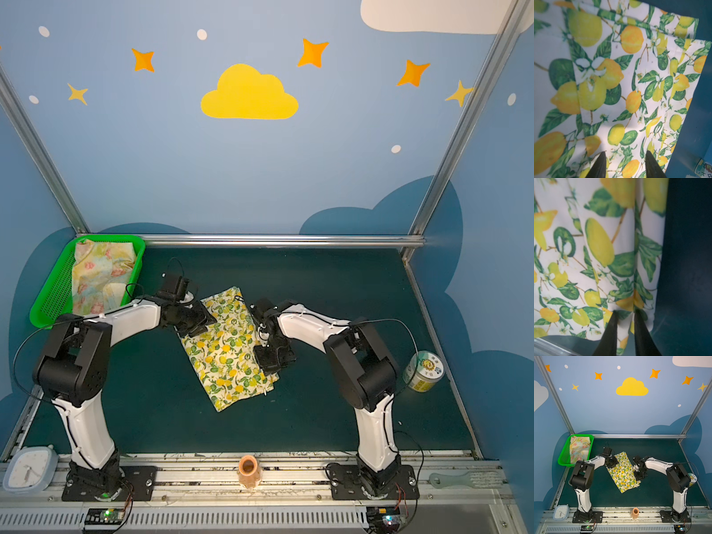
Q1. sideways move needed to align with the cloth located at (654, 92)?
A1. 0.035 m to the right

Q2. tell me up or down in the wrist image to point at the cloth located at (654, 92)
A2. up

